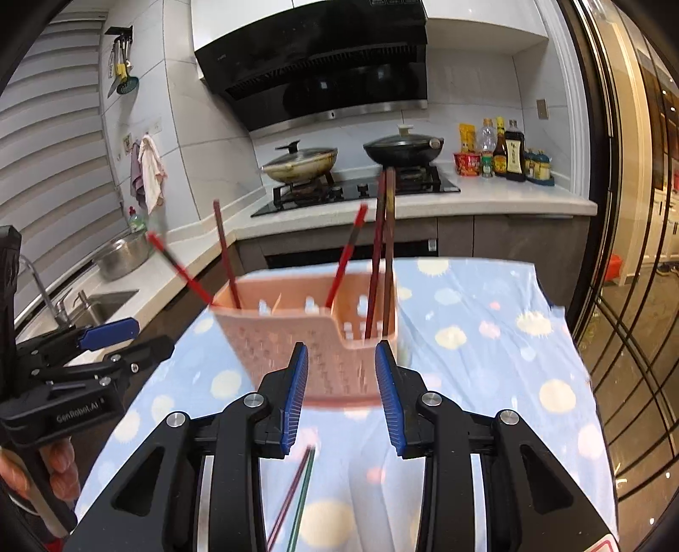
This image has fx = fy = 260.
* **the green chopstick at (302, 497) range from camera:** 7.7 in
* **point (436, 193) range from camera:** 31.3 in
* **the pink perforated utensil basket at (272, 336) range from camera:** 9.5 in
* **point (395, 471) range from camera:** 8.2 in
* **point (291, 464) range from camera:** 9.0 in
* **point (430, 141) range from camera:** 30.4 in
